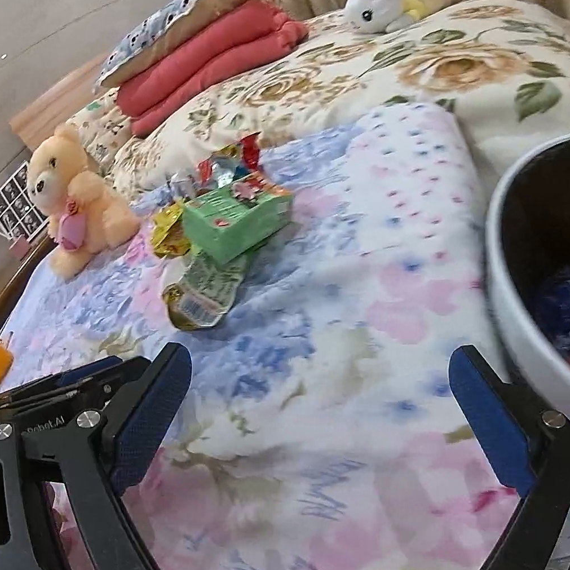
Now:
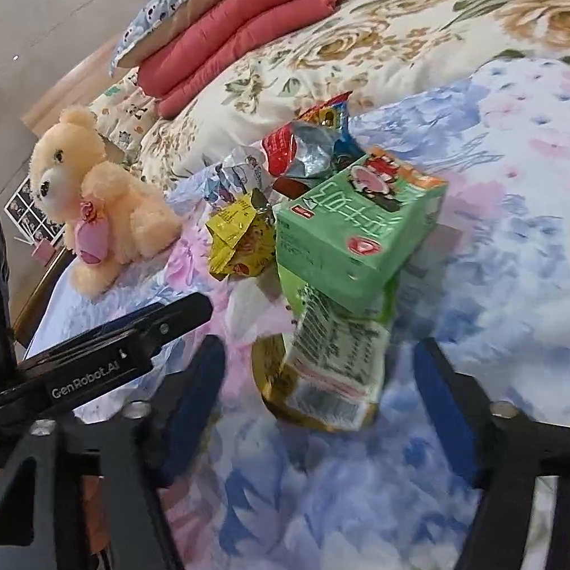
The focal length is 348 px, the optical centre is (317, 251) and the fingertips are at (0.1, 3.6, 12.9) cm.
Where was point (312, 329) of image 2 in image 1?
[197, 271]
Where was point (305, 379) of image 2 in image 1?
[187, 295]
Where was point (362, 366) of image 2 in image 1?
[224, 297]
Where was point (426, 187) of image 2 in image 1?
[278, 195]
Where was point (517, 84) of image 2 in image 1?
[385, 125]
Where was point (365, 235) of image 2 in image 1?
[225, 218]
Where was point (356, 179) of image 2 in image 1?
[235, 189]
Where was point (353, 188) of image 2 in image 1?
[231, 194]
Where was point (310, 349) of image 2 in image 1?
[194, 281]
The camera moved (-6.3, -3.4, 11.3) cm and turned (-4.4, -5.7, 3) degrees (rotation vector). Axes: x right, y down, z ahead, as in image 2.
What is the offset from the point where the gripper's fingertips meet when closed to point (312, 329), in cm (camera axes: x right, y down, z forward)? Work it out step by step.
Match in image 1: (197, 271)
Lens distortion: small
With the camera's turn undone = (197, 271) rotated by (4.4, 5.7, -3) degrees = (235, 249)
Disparity in y = 249 − 329 = -80 px
Pixels from centre = 249 − 251 = -2 px
Depth = (focal length × move down − pixels from centre × move ahead) / disparity = (348 × (-3.4) − (-2) × 11.3) / (-80) = (-1183.2 − (-22.6)) / (-80) = -1160.6 / (-80) = 14.5 cm
Right of the camera = (x − centre x) × depth / focal length = (312 − 317) × 14.5 / 348 = -0.2 cm
Down from the camera = (y − centre y) × depth / focal length = (329 − 251) × 14.5 / 348 = 3.2 cm
Offset = (right, down, depth) − fingertips = (-0.2, 3.2, 14.5) − (0.1, 3.6, 12.9) = (-0.3, -0.4, 1.6) cm
Between the fingers? no
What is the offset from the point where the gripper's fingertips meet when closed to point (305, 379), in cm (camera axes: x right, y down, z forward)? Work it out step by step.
Match in image 1: (187, 295)
Lens distortion: small
With the camera's turn undone = (187, 295) rotated by (4.4, 5.7, -3) degrees = (228, 273)
Disparity in y = 273 − 379 = -106 px
Pixels from centre = 273 − 251 = 22 px
Depth = (focal length × move down − pixels from centre × move ahead) / disparity = (348 × (-3.4) − 22 × 11.3) / (-106) = (-1183.2 − 248.6) / (-106) = -1431.8 / (-106) = 13.5 cm
Right of the camera ≈ -0.5 cm
Down from the camera ≈ 5.2 cm
Offset = (right, down, depth) − fingertips = (-0.5, 5.2, 13.5) − (0.1, 3.6, 12.9) = (-0.6, 1.6, 0.6) cm
Between the fingers? maybe
